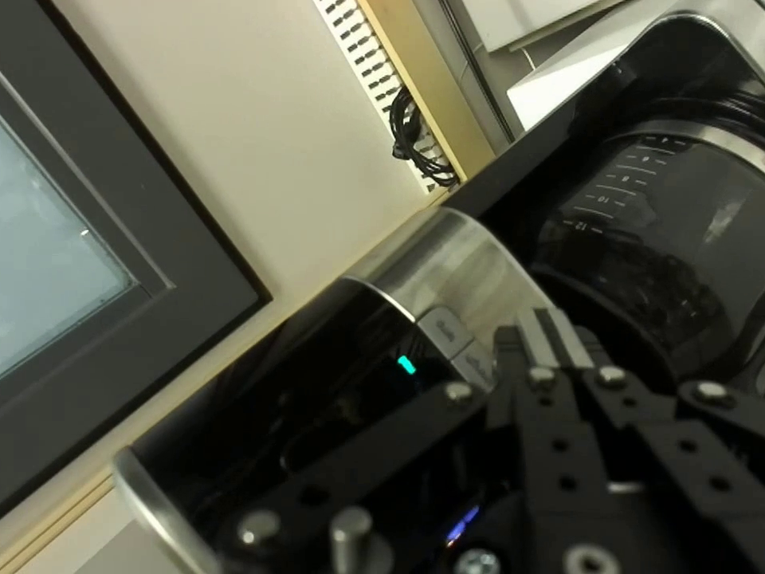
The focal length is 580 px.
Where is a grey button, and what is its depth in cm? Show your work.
Pixel: (439, 324)
Edges: (427, 311), (462, 349)
Span in the image = √((462 - 427)² + (349 - 311)²) = 52 px
Physical span ≈ 1.6 cm
Distance = focal length · physical span / span in the image = 580 · 1.6 / 52 = 17.8 cm
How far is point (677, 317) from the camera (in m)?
0.251
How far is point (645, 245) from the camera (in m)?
0.261
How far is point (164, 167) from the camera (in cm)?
48.0
